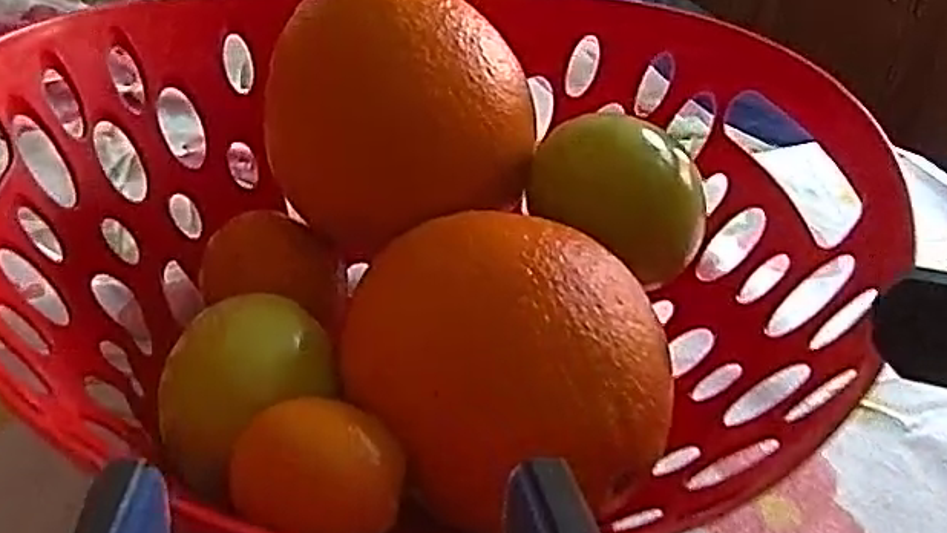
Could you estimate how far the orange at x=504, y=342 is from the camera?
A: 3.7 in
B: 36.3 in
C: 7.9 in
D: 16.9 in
C
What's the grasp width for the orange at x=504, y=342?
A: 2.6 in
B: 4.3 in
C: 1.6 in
A
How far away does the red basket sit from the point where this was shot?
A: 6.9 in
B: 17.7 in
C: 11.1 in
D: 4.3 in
C
